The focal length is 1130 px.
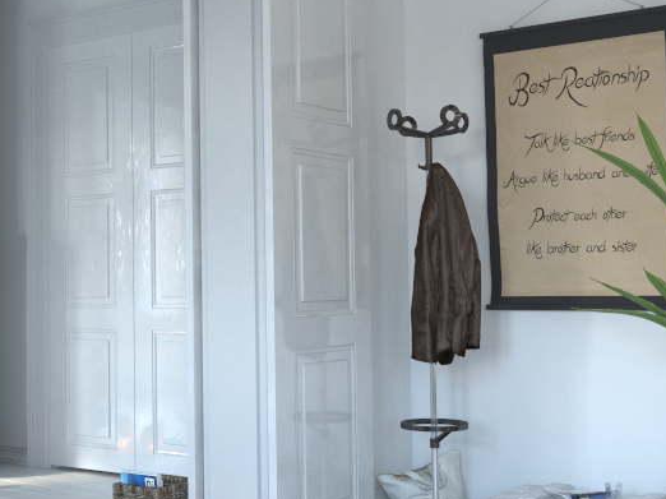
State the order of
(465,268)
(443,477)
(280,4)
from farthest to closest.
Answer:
(443,477), (465,268), (280,4)

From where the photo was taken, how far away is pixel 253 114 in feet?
13.1

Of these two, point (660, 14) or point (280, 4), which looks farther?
point (660, 14)

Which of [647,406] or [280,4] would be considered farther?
[647,406]

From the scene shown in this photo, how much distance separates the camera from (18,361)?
249 inches

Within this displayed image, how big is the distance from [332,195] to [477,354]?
1.00 metres

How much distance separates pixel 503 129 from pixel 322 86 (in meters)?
0.87

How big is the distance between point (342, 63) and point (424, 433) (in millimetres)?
1622

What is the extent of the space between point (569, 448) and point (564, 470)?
89 millimetres

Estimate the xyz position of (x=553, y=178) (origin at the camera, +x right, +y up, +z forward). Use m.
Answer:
(0.86, 0.28, 4.57)

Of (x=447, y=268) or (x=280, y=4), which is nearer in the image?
(x=280, y=4)

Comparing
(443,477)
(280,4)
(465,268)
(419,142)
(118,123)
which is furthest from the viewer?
(118,123)

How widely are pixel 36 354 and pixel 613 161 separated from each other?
364cm

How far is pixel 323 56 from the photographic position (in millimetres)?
4232

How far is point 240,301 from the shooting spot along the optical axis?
400 centimetres

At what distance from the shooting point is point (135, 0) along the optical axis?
5.82 metres

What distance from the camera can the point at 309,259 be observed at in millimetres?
4108

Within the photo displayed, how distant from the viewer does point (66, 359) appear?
606cm

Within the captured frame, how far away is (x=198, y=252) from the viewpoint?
413cm

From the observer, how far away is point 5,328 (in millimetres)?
6399

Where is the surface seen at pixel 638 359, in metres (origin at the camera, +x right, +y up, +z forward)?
(1.14, -0.41, 4.42)

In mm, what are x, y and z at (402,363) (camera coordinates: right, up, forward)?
(291, -481, 4863)

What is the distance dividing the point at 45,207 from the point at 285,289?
2642 millimetres
